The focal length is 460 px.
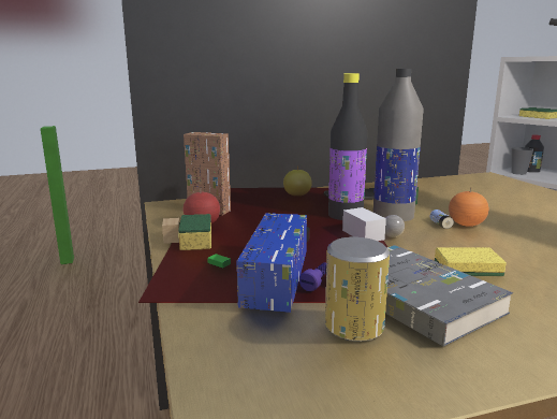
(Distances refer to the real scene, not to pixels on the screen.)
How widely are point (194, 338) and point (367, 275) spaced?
0.224 m

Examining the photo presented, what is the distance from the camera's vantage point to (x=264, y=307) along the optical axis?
625mm

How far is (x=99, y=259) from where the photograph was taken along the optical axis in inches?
104.46

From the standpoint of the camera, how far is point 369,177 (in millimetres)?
1485

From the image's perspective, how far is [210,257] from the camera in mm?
771

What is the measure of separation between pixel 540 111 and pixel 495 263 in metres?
1.225

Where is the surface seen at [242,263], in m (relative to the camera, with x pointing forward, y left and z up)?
(0.611, 0.049, -0.072)

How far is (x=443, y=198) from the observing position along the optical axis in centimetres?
115.4

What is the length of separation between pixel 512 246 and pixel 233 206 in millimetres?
584

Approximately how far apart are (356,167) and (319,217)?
13.8 cm

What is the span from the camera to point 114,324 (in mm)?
1982

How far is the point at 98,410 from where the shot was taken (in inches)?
58.64

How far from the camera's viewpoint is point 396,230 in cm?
86.8

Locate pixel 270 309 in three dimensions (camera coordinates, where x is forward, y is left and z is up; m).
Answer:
(0.625, 0.010, -0.136)

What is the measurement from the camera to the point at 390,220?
34.34 inches

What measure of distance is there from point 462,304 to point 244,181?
865 millimetres

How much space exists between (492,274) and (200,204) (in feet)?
1.749

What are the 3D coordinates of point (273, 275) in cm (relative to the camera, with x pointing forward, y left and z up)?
(60.9, 0.7, -8.7)
